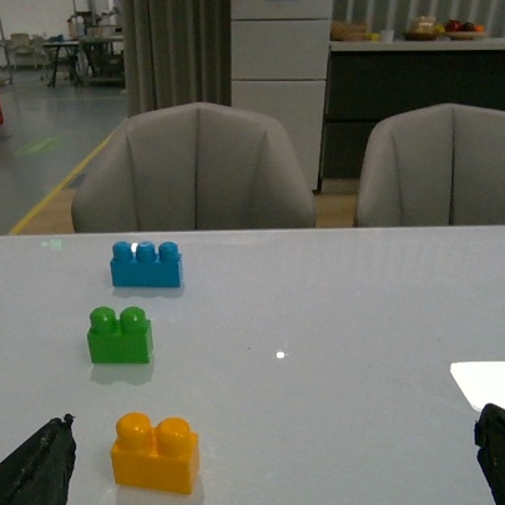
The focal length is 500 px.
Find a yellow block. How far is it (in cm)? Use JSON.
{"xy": [156, 454], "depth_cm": 38.1}
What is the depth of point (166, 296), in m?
0.683
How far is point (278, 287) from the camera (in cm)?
70.2
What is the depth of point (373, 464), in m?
0.423
